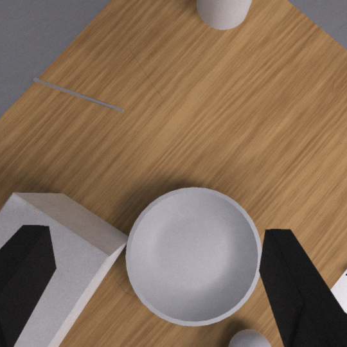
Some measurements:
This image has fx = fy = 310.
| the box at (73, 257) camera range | 16 cm |
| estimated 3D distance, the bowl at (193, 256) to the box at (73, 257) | 9 cm |
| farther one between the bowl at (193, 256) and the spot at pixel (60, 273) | the bowl at (193, 256) |
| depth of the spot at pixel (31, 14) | 24 cm |
